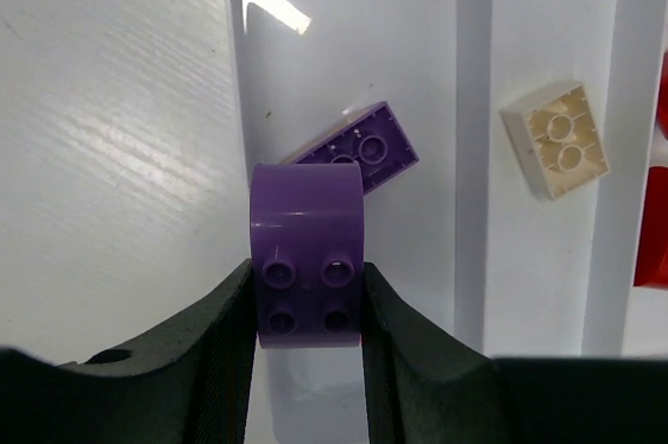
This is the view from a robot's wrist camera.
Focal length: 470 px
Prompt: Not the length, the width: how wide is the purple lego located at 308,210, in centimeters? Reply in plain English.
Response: Width-wise, the purple lego located at 308,210 comes in at 3.0 centimeters.

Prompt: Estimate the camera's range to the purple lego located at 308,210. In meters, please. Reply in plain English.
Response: From the viewpoint of this photo, the purple lego located at 308,210 is 0.125 meters away.

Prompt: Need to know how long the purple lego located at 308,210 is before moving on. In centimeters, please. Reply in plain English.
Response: At full length, the purple lego located at 308,210 measures close to 5.3 centimeters.

